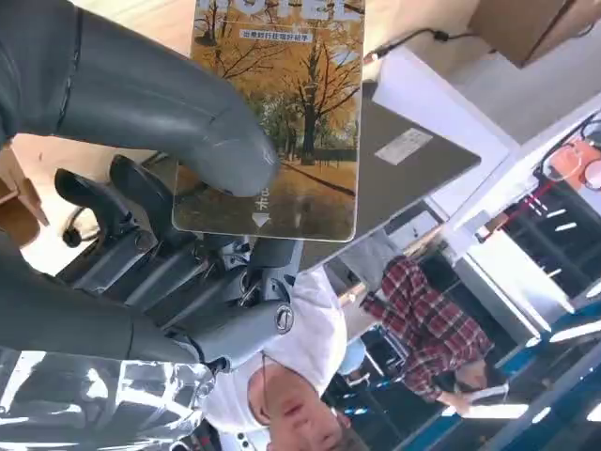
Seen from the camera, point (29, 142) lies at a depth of 13.6 inches.
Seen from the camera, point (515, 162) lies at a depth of 21.1 inches.
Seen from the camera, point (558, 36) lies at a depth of 25.5 inches.
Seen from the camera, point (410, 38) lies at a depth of 24.8 inches.
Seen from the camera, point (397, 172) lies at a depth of 16.5 inches.
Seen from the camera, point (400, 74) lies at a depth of 24.4 inches.
